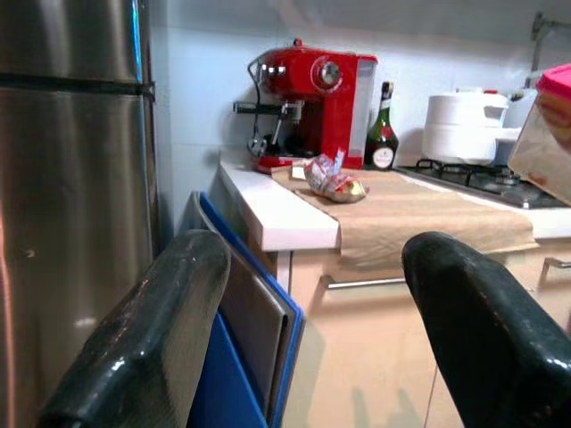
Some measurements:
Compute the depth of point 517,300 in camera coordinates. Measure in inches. 2.6 inches
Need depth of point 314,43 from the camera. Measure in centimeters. 96.5 centimeters
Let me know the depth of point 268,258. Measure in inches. 20.3 inches
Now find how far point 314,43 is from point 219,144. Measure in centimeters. 37.3 centimeters
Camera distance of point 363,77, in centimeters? 81.3 centimeters
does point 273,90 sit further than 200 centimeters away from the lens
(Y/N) N
